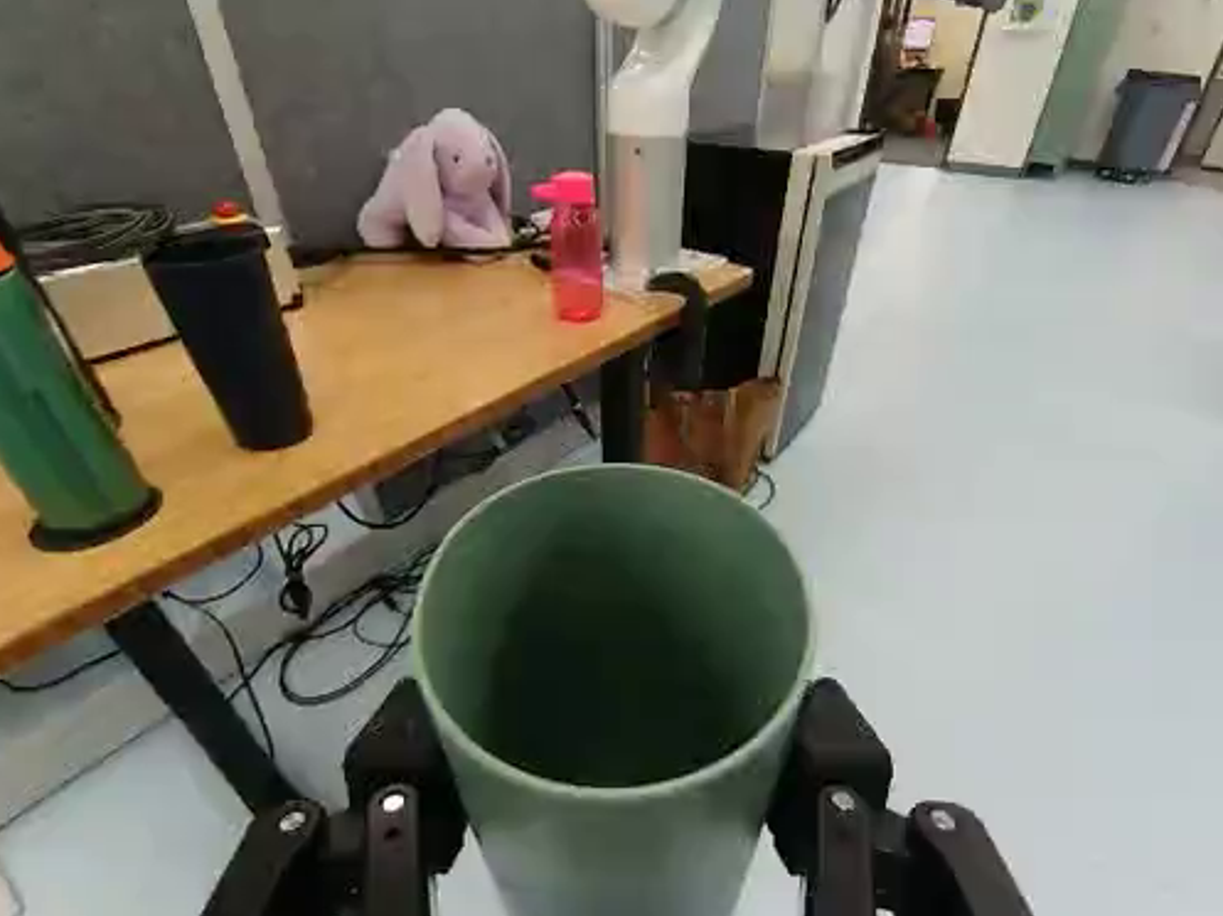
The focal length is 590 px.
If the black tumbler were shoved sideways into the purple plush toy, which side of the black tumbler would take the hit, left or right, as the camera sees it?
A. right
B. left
A. right
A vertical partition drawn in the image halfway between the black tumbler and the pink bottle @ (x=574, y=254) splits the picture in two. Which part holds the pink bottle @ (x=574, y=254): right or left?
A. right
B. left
A. right
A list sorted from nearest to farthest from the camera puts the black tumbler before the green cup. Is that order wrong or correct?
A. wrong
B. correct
A. wrong
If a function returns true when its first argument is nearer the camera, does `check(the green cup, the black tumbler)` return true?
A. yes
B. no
A. yes
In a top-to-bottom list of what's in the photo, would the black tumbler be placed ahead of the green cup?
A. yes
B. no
A. yes
